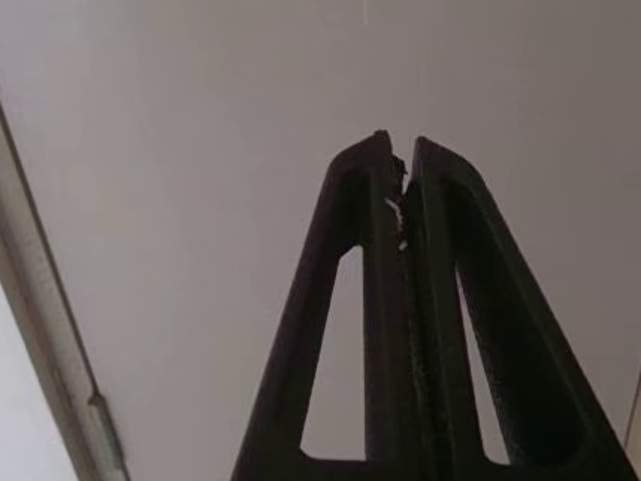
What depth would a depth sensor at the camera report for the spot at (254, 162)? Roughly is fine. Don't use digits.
Seventy-two centimetres
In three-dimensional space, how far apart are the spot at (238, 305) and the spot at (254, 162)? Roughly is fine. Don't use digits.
Fifteen centimetres
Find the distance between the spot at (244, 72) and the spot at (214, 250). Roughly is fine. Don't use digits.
Seventeen centimetres
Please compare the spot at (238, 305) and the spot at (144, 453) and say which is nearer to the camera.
The spot at (238, 305)
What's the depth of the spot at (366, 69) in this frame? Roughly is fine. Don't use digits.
Sixty-seven centimetres
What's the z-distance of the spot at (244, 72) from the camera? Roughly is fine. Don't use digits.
Sixty-seven centimetres
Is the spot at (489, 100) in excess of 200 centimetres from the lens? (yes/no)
No
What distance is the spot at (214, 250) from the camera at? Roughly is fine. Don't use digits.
Seventy-eight centimetres
